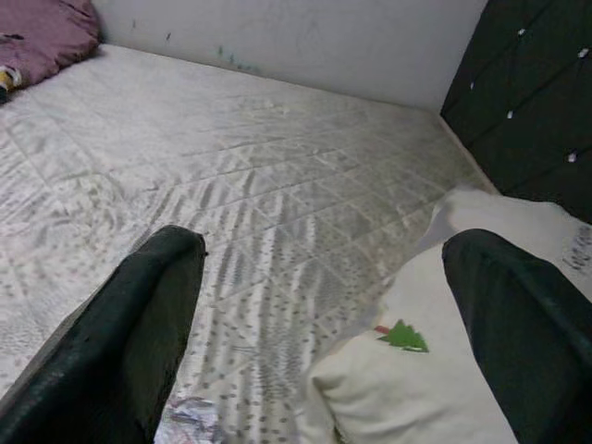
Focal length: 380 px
> pixel x=320, y=33 or pixel x=512, y=289 nearer to camera
Tell me briefly.
Pixel x=512, y=289, I think.
> pixel x=571, y=43 or pixel x=78, y=66 nearer to camera
Tell me briefly.
Pixel x=571, y=43, I think.
> pixel x=277, y=227 or pixel x=123, y=85 nearer to camera
Tell me briefly.
Pixel x=277, y=227, I think.
> Pixel x=512, y=289 is how far from pixel x=571, y=43? Measure in millimeters. Tell me briefly.
Looks like 992 mm.
> If I'm looking through this camera, how far away is pixel x=415, y=225? Measure in millimeters. Tell me briefly.
About 776 mm from the camera.
